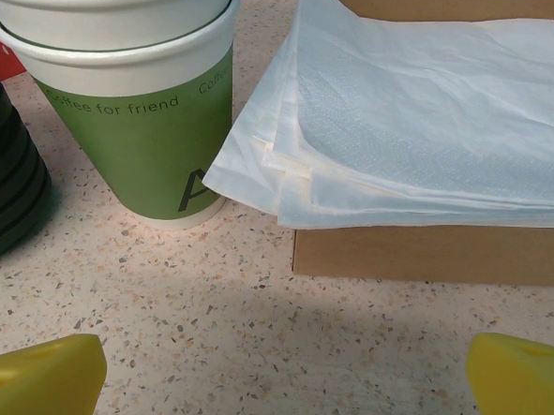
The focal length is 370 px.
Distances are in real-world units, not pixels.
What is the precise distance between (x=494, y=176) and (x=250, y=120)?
108 millimetres

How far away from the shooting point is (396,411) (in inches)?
5.82

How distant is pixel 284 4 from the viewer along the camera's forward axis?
1.256 feet

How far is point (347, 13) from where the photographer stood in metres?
0.267

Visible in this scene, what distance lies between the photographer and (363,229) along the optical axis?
0.143 m

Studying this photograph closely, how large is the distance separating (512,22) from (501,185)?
0.200 m

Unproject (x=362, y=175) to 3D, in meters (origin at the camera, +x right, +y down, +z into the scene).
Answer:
(0.032, -0.012, 0.139)

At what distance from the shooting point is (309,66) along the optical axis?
0.631ft

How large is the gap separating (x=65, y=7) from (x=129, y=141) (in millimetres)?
52

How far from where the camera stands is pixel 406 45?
0.253 meters

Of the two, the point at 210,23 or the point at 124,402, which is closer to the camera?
the point at 210,23

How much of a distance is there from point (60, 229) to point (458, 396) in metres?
0.215

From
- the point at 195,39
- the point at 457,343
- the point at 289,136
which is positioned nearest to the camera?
the point at 195,39

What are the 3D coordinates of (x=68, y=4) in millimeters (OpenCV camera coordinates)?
(-58, -56, 102)

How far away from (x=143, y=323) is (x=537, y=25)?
13.25 inches

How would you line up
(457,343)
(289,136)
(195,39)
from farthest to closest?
(457,343), (289,136), (195,39)

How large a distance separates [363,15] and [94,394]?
0.979 ft

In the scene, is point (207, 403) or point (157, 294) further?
point (157, 294)

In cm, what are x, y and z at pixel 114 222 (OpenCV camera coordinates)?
(-9.1, 0.9, 20.6)

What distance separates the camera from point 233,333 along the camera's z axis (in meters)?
0.168

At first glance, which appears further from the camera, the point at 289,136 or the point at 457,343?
the point at 457,343

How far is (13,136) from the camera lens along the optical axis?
16.9cm

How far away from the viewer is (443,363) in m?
0.160
